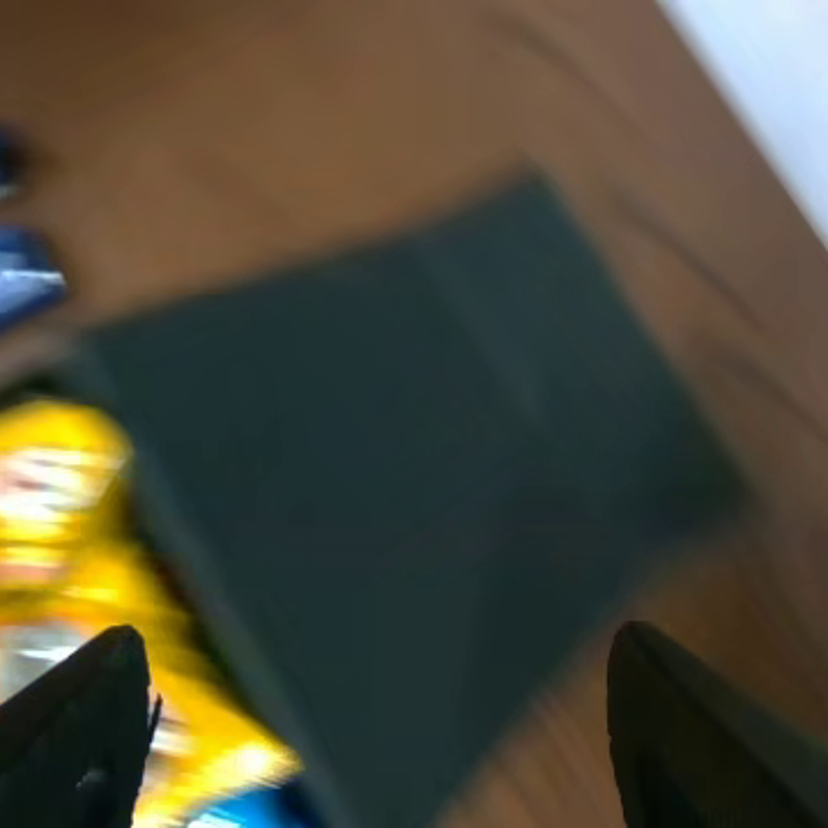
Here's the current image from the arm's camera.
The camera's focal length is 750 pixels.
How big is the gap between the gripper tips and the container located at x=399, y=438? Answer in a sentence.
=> The distance separating the container located at x=399, y=438 from the fingertips is 20.3 cm.
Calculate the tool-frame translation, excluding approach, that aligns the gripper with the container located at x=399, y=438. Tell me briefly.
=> It's 1.1 cm right and 6.2 cm down.
